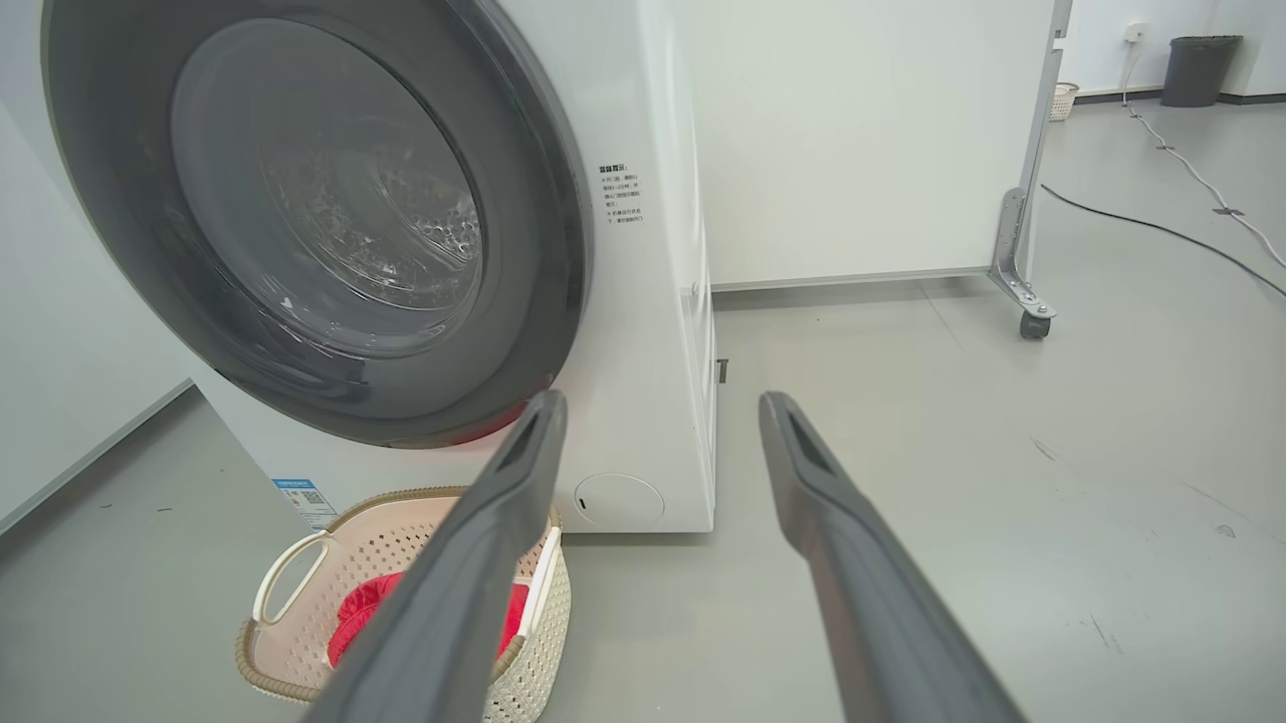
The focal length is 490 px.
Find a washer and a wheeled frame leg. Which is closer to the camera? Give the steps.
Washer: pixel (382, 174), depth ≈ 40.7 cm
Wheeled frame leg: pixel (1038, 312), depth ≈ 81.2 cm
Depths: 40.7 < 81.2
Closer to the camera: washer
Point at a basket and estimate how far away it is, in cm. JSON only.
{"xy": [373, 540], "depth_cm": 56.0}
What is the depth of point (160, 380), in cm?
102.1
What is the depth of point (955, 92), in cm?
75.6
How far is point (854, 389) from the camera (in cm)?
81.1
